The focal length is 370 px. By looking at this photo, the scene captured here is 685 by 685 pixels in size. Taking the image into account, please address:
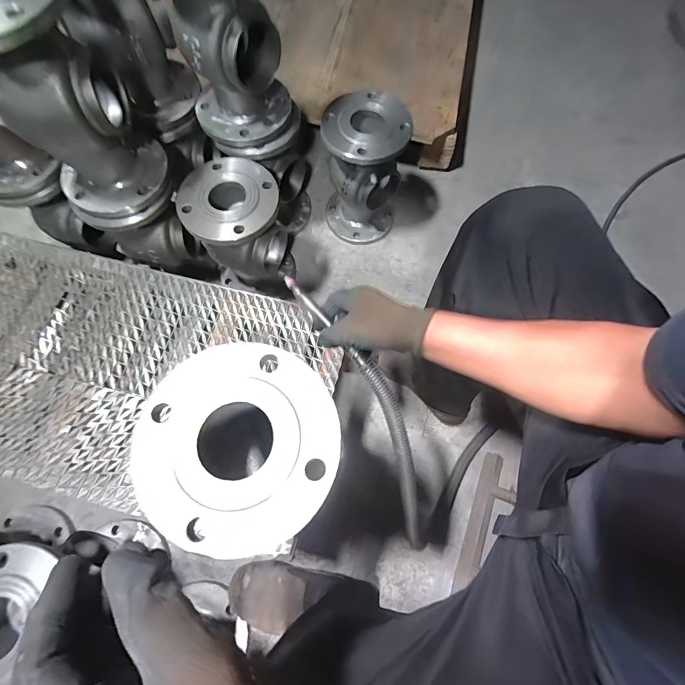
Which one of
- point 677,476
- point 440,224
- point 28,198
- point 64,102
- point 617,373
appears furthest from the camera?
point 440,224

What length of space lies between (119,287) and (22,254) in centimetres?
20.1

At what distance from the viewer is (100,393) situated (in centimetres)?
61.3

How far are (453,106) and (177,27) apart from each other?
658 mm

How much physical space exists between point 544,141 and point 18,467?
149.3cm

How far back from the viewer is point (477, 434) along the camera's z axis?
0.78 m

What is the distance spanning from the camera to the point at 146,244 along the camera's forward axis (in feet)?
2.46

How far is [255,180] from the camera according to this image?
0.67 meters

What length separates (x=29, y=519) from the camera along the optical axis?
2.334ft

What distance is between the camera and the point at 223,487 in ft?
0.99

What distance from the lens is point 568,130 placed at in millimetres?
1189

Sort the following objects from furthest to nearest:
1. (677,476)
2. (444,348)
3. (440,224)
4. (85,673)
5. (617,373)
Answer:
1. (440,224)
2. (444,348)
3. (617,373)
4. (677,476)
5. (85,673)

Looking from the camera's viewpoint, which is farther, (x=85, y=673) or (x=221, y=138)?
(x=221, y=138)

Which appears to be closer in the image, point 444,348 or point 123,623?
point 123,623

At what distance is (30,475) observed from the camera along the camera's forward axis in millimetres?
563

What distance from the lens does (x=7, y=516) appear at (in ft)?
2.34

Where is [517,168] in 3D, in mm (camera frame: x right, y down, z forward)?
(538, -536, 1142)

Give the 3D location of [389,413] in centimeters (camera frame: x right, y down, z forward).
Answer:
(5.8, 8.8, 46.2)

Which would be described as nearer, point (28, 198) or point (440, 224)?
point (28, 198)

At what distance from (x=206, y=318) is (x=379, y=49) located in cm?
86.5

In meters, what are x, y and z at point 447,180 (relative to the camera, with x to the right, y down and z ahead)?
(0.294, -0.453, 1.039)

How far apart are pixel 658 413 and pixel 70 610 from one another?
0.43 metres

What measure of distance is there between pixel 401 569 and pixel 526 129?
124.4 cm
